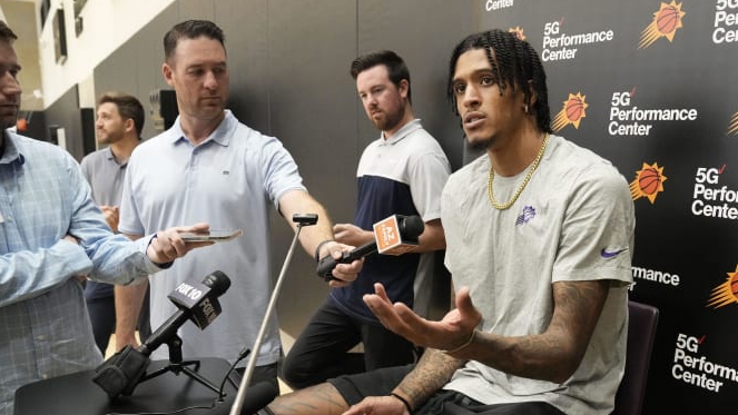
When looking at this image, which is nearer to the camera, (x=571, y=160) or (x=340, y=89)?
(x=571, y=160)

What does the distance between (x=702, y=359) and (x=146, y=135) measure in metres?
5.82

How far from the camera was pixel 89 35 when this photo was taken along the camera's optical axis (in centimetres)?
845

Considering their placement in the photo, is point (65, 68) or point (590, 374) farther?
point (65, 68)

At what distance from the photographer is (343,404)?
1335 millimetres

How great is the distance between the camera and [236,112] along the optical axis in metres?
4.28

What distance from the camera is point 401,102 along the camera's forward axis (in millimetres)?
2208

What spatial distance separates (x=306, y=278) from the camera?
3268 mm

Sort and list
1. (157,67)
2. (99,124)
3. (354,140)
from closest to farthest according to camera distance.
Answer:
(354,140)
(99,124)
(157,67)

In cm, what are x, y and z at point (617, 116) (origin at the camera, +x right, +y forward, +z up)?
(71, 144, 26)

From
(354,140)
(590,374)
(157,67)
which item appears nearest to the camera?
(590,374)

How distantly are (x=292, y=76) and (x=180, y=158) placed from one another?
1.85 meters

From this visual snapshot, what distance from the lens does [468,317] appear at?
34.0 inches

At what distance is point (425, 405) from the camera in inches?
49.3

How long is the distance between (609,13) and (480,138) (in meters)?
0.56

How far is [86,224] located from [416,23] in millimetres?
1585

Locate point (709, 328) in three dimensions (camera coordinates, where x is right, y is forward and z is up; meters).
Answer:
(0.84, 1.24, -0.30)

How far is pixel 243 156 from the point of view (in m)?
1.67

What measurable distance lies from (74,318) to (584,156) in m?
1.34

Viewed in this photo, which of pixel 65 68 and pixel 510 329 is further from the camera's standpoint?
pixel 65 68

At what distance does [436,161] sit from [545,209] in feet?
2.71

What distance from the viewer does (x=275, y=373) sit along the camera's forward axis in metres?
1.67

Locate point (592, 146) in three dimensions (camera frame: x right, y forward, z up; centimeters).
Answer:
(68, 152, 19)
